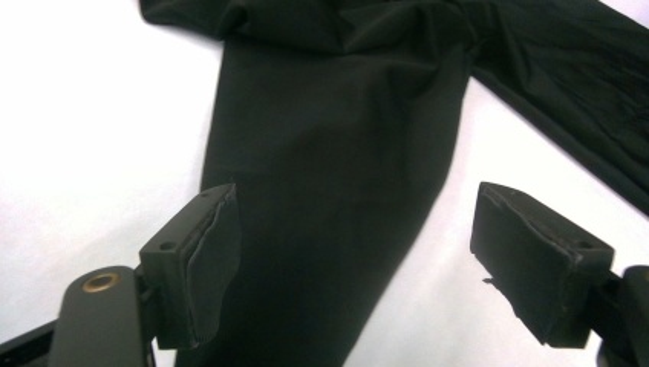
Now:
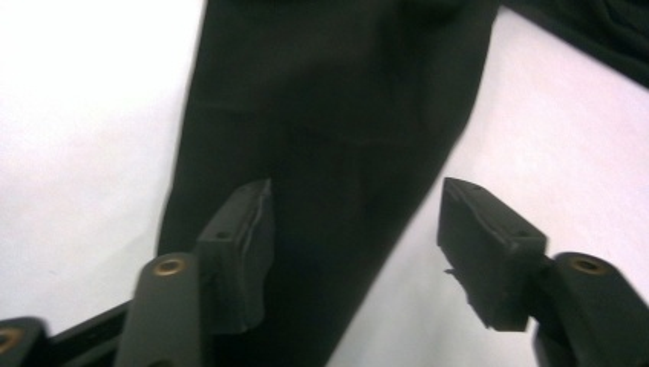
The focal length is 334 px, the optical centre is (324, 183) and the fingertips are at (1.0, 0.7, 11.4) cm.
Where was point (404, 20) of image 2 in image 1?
[393, 90]
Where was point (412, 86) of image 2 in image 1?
[398, 149]
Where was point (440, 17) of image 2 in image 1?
[421, 88]
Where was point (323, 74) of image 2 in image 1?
[324, 138]
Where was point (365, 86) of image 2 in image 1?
[358, 149]
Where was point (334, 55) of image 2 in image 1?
[333, 122]
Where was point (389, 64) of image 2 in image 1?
[379, 130]
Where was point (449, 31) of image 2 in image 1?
[428, 101]
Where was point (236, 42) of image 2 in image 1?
[249, 107]
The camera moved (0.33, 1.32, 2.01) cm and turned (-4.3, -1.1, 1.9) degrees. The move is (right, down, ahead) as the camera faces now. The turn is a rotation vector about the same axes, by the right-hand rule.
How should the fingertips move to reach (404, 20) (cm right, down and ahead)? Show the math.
Match in image 1: (393, 90)
Lens distortion: small
Without the rotation = (393, 90) rotated by (4.3, 1.1, -1.9) degrees = (398, 59)
Shift in y = 59 - 20 = 39 px
Pixels from centre = 59 - 183 = -124 px
Depth = (focal length * move down - pixels from centre * move ahead) / shift = (334 * 1.32 - (-124) * 2.01) / 39 = (440.88 - (-249.24)) / 39 = 690.12 / 39 = 17.7 cm
Right of the camera = (x - centre x) * depth / focal length = (404 - 324) * 17.7 / 334 = 4.2 cm
Down from the camera = (y - centre y) * depth / focal length = (20 - 183) * 17.7 / 334 = -8.6 cm
Offset = (right, down, depth) - fingertips = (4.2, -8.6, 17.7) - (1.0, 0.7, 11.4) = (3.2, -9.3, 6.3) cm
Between the fingers? no
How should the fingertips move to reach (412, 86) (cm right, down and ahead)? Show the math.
Match in image 1: (398, 149)
Lens distortion: small
Without the rotation = (398, 149) rotated by (4.3, 1.1, -1.9) degrees = (404, 121)
Shift in y = 121 - 86 = 35 px
Pixels from centre = 121 - 183 = -62 px
Depth = (focal length * move down - pixels from centre * move ahead) / shift = (334 * 1.32 - (-62) * 2.01) / 35 = (440.88 - (-124.62)) / 35 = 565.5 / 35 = 16.2 cm
Right of the camera = (x - centre x) * depth / focal length = (412 - 324) * 16.2 / 334 = 4.3 cm
Down from the camera = (y - centre y) * depth / focal length = (86 - 183) * 16.2 / 334 = -4.7 cm
Offset = (right, down, depth) - fingertips = (4.3, -4.7, 16.2) - (1.0, 0.7, 11.4) = (3.3, -5.4, 4.8) cm
Between the fingers? no
